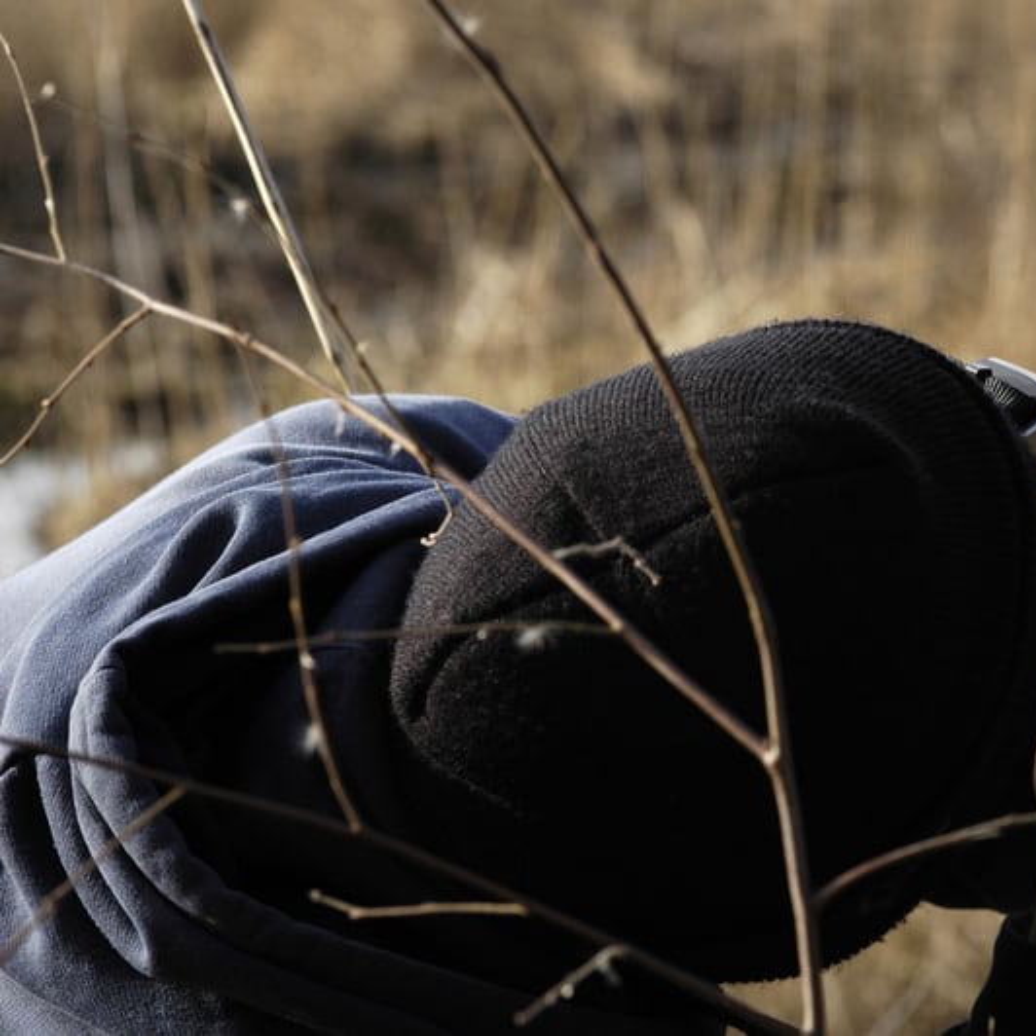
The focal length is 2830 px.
* **the black knit beanie depth estimate (centimeters):** 83.4
* **the point at (594, 723) z-depth (centimeters):** 82.7
* **sensor-to-point at (754, 807) distance (centimeters):** 84.5
* **distance camera to the point at (234, 762) (centimeters):** 88.3
* **estimated depth of the point at (645, 783) (centimeters):** 83.4
* **line length the point at (754, 807) to the black knit beanie at (853, 637) (centimeters):** 6.0
